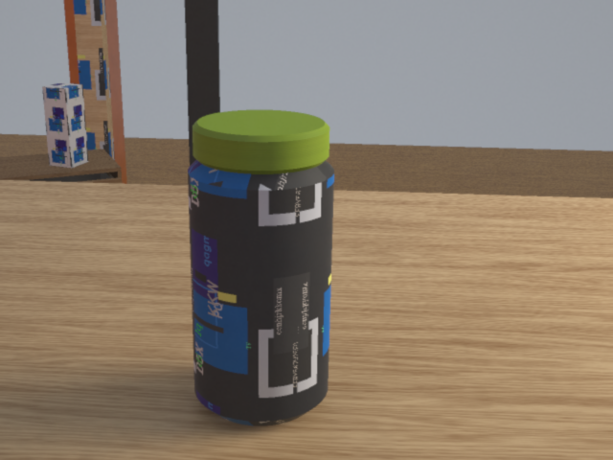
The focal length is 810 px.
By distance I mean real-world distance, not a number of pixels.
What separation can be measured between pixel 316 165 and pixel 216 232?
47 mm

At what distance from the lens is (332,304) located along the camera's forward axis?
46.6 cm

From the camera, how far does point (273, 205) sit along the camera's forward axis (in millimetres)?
308

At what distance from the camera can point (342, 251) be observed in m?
0.548

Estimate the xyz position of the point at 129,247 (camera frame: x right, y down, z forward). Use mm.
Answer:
(-120, 12, 548)

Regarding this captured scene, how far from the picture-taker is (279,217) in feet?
1.018

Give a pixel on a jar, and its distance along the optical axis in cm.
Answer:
[261,264], 31.5 cm

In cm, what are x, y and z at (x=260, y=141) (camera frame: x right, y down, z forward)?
(-1.7, -3.3, 30.2)

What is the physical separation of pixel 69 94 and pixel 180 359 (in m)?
1.635

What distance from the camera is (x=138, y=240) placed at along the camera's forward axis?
56.2cm

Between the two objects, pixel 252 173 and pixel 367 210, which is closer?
pixel 252 173

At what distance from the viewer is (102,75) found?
7.782 feet

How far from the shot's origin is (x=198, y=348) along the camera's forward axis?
34.4 centimetres

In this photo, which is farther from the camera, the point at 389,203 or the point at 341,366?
the point at 389,203

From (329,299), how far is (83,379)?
0.127 m

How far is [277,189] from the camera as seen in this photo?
1.005ft

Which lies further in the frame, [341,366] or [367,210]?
[367,210]

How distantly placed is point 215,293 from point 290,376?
1.85 inches
